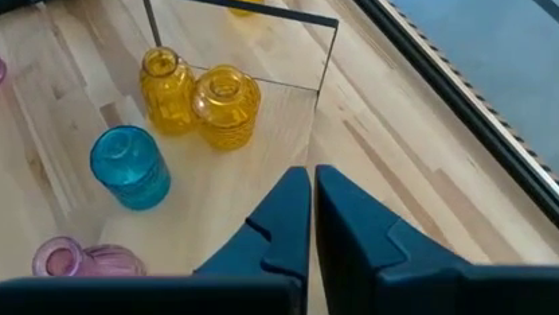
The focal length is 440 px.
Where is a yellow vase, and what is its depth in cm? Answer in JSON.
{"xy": [167, 73], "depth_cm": 43.0}
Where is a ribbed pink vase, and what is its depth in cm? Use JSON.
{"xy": [62, 259], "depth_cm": 31.2}
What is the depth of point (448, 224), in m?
0.520
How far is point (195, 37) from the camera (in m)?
0.635
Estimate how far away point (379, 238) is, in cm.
6.7
